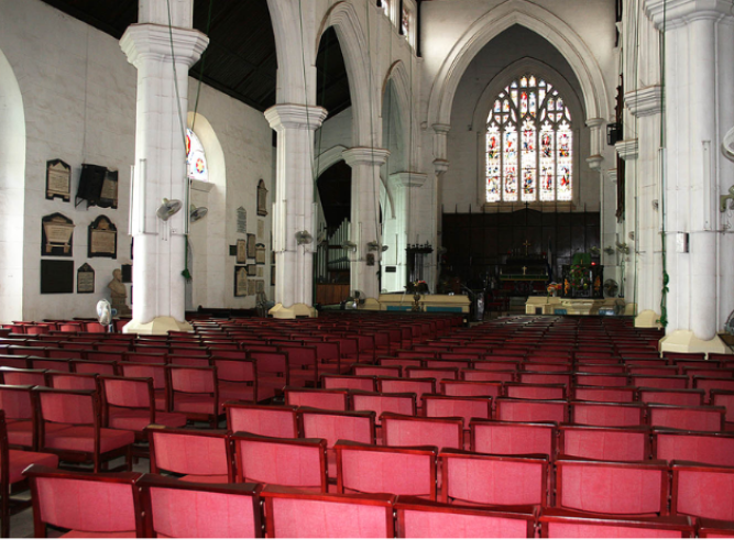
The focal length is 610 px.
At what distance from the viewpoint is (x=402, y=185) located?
981 inches

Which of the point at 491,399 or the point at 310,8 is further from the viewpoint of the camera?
the point at 310,8

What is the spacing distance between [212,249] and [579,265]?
13.1 meters

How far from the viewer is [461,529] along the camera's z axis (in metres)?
1.76

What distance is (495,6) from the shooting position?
24756mm

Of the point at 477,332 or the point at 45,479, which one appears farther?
the point at 477,332

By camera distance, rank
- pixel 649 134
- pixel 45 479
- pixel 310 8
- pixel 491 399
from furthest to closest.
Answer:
1. pixel 310 8
2. pixel 649 134
3. pixel 491 399
4. pixel 45 479

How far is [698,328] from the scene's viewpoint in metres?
8.05

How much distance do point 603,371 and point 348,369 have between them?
9.82 feet

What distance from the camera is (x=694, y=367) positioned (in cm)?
600

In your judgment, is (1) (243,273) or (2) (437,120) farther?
(2) (437,120)

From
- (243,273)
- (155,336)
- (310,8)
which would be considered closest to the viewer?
(155,336)

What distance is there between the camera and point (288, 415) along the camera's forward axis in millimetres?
3483

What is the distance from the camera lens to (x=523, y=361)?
5.89 m

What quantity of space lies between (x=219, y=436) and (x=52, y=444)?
1.60 metres

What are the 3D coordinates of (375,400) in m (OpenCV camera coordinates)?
(0.06, 0.83, 4.02)

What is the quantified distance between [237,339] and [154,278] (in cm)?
237

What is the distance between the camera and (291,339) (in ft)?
26.1

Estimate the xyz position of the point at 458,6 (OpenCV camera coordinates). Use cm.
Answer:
(378, -1111, 2519)

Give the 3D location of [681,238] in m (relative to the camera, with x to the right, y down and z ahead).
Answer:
(4.21, -0.49, 8.10)

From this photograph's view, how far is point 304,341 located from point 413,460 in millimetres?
5110

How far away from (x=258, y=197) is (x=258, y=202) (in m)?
0.19

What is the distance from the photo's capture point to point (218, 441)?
2850 millimetres
